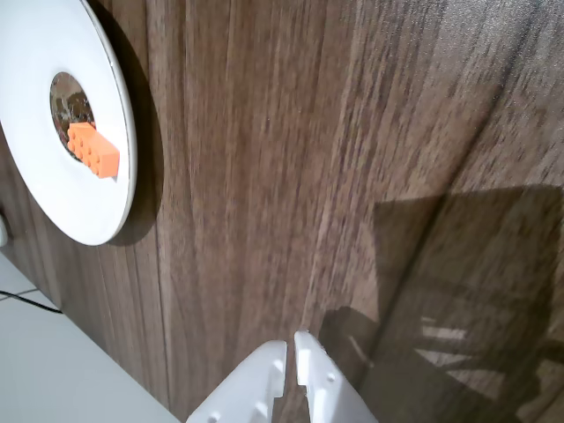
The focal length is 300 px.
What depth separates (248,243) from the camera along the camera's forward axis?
160 millimetres

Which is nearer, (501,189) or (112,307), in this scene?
(501,189)

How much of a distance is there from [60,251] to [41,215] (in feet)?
0.145

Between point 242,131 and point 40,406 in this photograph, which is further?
point 40,406

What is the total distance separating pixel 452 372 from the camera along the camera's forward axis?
11.7 cm

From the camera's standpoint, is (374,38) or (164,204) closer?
(374,38)

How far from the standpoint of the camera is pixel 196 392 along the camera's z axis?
0.803ft

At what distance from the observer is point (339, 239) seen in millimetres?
128

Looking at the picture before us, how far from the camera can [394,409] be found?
13.7 cm

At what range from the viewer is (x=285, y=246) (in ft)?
0.478

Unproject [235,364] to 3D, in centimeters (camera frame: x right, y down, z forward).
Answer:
(-1.4, 8.7, 20.0)

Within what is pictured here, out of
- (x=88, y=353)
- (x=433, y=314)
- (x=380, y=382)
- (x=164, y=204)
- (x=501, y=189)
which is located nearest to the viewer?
(x=501, y=189)

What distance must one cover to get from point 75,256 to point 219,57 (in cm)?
26.3

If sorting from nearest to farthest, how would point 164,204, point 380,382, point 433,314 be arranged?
point 433,314 → point 380,382 → point 164,204

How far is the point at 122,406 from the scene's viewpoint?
31.8 cm

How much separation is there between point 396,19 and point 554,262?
0.283 ft

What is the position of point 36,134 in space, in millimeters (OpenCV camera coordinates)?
(-171, -75, 238)

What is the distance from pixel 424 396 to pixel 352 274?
58 mm

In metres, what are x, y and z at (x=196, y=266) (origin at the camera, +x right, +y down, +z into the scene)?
(-0.038, 0.022, 0.193)

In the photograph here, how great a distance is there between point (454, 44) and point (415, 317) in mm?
93

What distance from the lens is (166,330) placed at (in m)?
0.244

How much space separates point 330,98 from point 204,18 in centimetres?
6.9

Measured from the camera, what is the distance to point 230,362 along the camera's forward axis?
20.4 centimetres
